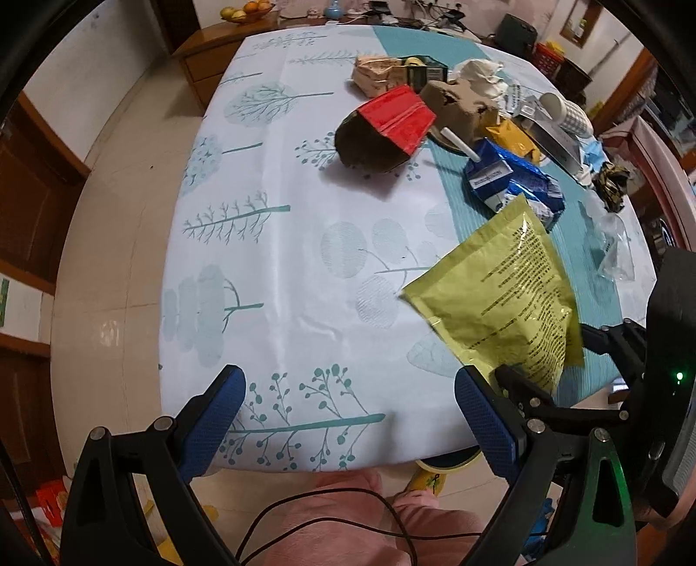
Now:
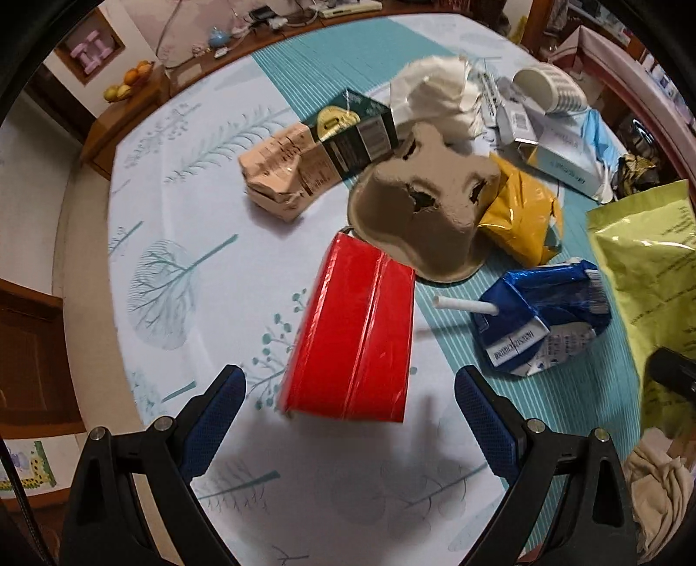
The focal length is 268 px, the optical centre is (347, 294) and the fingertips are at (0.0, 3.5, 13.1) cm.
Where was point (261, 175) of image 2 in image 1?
[367, 66]
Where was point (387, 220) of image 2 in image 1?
[429, 105]
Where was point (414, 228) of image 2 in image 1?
[441, 113]
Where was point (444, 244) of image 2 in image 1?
[456, 125]
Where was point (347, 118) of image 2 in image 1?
[423, 64]
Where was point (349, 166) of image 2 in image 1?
[415, 88]
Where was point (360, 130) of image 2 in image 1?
[428, 71]
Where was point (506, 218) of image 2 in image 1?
[497, 130]
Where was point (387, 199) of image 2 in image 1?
[432, 96]
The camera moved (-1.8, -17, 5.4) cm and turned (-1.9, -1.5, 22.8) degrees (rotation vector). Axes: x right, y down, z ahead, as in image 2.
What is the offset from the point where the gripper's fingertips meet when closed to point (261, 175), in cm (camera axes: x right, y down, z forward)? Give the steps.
In image 1: (367, 66)
Lens distortion: too large to triangulate
Estimated depth ≈ 15.1 cm
Right of the camera ≈ -5.4 cm
Down from the camera ≈ -7.5 cm
From the fingertips = (right, down, depth) - fingertips = (-5.4, -7.5, 15.1) - (0.0, 3.5, 13.1) = (-5.4, -11.0, 2.0) cm
Between the fingers? no
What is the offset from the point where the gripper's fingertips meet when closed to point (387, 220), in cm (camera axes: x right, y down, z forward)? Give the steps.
In image 1: (429, 105)
Lens distortion: too large to triangulate
Estimated depth ≈ 15.5 cm
Right of the camera = (x - centre x) × depth / focal length = (387 - 347) × 15.5 / 268 = 2.3 cm
Down from the camera = (y - centre y) × depth / focal length = (220 - 294) × 15.5 / 268 = -4.3 cm
From the fingertips = (right, down, depth) - fingertips = (2.3, -4.3, 15.5) - (0.0, 3.5, 13.1) = (2.3, -7.8, 2.4) cm
Between the fingers? no
